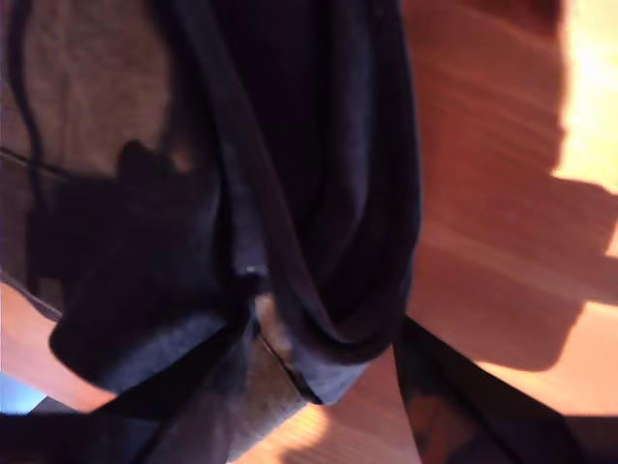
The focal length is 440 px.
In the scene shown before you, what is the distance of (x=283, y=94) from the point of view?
3.99 inches

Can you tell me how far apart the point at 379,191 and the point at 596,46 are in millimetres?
51

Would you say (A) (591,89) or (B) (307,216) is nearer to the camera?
(A) (591,89)

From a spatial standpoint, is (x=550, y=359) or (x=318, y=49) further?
(x=550, y=359)

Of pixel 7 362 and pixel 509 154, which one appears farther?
pixel 7 362

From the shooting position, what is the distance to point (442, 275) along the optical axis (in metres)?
0.12

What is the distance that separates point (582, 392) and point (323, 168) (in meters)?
0.10

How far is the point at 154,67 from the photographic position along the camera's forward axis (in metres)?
0.10

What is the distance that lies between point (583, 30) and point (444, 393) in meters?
0.07

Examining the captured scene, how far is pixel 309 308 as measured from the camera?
0.11 meters

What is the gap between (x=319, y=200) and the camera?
0.11 meters

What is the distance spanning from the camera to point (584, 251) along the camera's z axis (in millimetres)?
103

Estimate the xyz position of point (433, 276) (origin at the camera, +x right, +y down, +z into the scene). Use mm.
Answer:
(32, 12, 120)

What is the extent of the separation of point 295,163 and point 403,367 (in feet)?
0.20

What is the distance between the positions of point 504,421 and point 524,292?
51 millimetres

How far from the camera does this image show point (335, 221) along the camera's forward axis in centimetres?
11.0

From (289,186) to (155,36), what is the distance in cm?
4.5

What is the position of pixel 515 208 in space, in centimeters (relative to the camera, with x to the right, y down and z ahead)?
(4.7, -0.5, 10.3)

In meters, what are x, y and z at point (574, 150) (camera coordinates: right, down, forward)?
(0.054, -0.017, 0.093)

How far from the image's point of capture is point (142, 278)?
0.13m

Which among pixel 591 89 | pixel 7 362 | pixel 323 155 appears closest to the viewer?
pixel 591 89

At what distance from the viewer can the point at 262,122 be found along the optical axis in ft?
0.34

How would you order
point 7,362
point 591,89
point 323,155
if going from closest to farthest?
point 591,89, point 323,155, point 7,362
